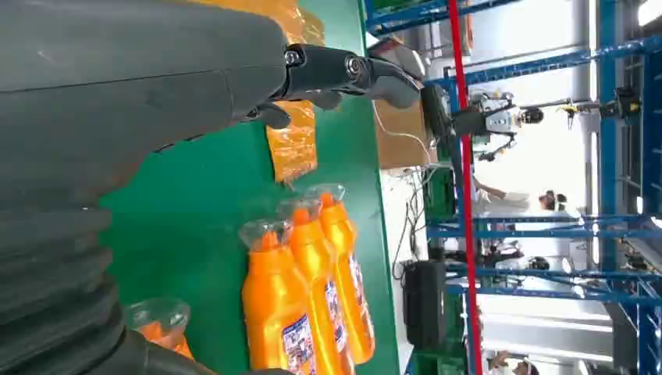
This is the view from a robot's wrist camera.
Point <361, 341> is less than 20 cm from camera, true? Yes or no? no
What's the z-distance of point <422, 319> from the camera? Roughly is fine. approximately 101 cm
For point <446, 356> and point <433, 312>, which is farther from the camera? point <446, 356>
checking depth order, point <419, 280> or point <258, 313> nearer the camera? point <258, 313>
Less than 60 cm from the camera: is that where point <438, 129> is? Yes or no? no
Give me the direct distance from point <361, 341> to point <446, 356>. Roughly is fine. approximately 287 cm
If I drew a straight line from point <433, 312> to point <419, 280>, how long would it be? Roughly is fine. approximately 10 cm
